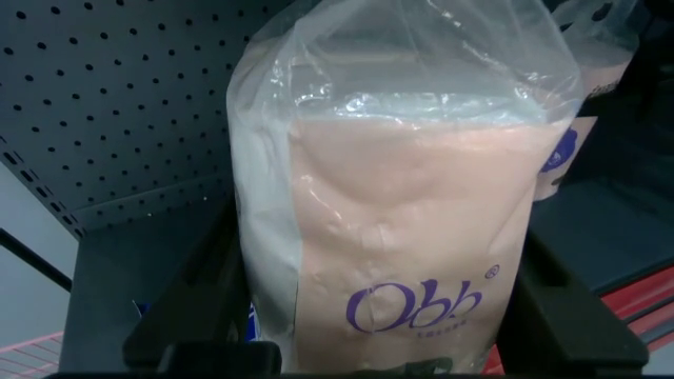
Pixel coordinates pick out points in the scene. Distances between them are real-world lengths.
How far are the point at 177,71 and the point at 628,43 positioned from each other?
0.47 metres

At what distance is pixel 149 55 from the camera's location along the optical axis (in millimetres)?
347

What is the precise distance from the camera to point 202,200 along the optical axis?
482 mm

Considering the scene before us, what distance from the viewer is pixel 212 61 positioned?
14.67 inches

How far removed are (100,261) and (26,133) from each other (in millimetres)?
161

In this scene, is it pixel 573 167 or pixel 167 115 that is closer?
pixel 167 115

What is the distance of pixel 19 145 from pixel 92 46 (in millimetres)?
137

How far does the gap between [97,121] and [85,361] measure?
24.3 centimetres

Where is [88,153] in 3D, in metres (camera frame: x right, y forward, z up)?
(-0.284, 0.389, 0.047)

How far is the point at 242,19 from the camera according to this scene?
0.35 m

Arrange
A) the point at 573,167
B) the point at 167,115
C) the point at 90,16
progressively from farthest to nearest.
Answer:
the point at 573,167
the point at 167,115
the point at 90,16

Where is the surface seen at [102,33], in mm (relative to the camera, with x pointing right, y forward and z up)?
(-225, 325, 153)

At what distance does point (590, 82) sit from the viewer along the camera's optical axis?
35.8cm

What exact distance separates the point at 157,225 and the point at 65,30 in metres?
0.24

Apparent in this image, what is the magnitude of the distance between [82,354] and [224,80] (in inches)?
12.39

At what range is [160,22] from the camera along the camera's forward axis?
0.33 meters

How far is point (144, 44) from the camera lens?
34.0 centimetres

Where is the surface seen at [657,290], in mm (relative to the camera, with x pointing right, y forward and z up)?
(365, 405, -110)

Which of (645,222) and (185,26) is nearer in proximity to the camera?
(185,26)

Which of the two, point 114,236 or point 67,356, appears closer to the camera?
point 67,356

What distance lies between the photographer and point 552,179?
44.5 cm

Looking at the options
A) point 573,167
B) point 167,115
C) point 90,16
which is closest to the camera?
point 90,16

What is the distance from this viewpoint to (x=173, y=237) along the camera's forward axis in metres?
0.44
